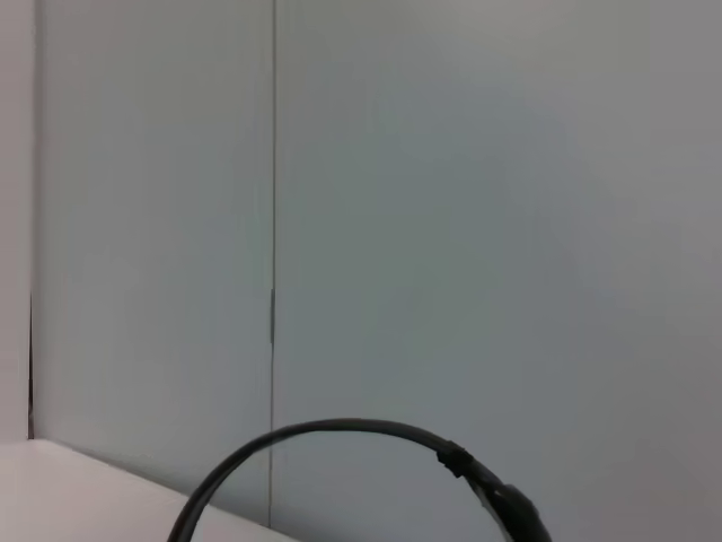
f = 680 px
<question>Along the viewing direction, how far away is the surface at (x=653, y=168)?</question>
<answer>393 mm</answer>
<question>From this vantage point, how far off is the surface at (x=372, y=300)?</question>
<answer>526 mm</answer>
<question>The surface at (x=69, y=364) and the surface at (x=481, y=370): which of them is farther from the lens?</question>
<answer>the surface at (x=69, y=364)</answer>
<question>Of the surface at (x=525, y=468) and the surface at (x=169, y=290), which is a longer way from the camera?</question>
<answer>the surface at (x=169, y=290)</answer>
